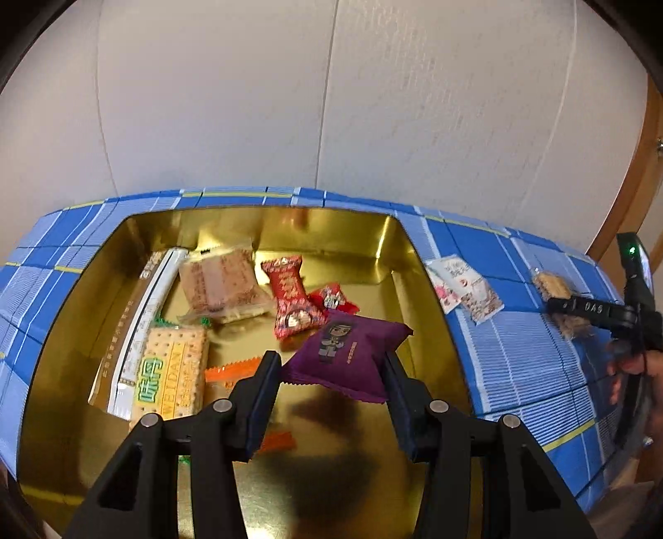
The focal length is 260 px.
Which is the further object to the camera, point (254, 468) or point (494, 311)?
point (494, 311)

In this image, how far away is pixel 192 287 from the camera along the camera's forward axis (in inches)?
7.13

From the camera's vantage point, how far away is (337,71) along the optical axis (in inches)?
9.50

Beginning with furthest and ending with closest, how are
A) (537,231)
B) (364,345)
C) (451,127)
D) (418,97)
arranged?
(537,231), (451,127), (418,97), (364,345)

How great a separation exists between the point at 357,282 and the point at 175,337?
0.529 feet

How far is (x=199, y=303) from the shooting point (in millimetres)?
169

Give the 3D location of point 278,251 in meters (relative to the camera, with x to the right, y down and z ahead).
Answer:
(-0.051, -0.037, 0.249)

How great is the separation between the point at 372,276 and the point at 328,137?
22.0 centimetres

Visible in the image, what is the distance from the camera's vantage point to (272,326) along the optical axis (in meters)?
0.194

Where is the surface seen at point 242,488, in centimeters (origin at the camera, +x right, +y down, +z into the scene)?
(-5.2, 12.1, 11.2)

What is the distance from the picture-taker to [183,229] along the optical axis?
220 mm

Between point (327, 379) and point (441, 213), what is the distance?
0.331 meters

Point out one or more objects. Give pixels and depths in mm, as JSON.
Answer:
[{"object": "gold tin", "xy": [398, 241], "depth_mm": 217}, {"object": "purple packet", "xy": [348, 357], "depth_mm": 115}]

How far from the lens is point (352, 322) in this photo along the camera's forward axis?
0.418ft

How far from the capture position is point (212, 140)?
30.3cm

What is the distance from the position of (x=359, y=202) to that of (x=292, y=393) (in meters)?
0.258

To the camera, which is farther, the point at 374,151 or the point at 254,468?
the point at 374,151

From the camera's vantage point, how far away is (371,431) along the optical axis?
14.7cm
